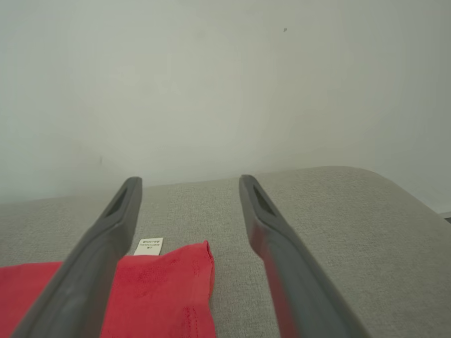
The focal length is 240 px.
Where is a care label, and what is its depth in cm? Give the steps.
Location: (150, 246)
Endpoints: (137, 246), (162, 246)
Apparent span = 162 − 137 = 25 px
Physical span ≈ 2.7 cm
Depth = focal length × physical span / apparent span = 240 × 2.7 / 25 = 25.9 cm
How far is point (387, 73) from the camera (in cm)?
44.7
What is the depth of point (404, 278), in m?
0.207
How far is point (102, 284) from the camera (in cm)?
6.8
